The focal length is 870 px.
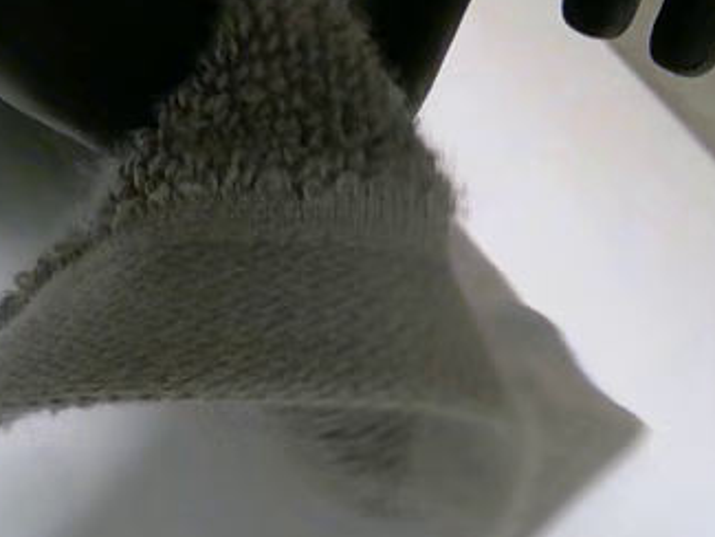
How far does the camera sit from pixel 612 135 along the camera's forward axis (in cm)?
55.3

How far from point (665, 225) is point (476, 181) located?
0.149 m

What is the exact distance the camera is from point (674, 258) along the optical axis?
48.3 centimetres

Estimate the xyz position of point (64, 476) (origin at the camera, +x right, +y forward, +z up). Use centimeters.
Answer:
(-7.3, 21.6, -5.2)

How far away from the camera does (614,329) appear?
40.3 centimetres

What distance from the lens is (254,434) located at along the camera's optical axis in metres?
0.248

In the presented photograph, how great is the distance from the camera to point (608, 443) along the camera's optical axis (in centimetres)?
33.6

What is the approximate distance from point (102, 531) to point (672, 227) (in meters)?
0.399

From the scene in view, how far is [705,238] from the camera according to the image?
1.728 feet

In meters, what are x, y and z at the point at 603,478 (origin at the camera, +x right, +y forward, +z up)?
(0.092, 0.323, -0.078)

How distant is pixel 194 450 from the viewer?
0.237 m

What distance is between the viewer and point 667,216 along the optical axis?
0.518 m

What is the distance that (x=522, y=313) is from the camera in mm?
364

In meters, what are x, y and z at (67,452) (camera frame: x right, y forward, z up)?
(-0.074, 0.220, -0.047)
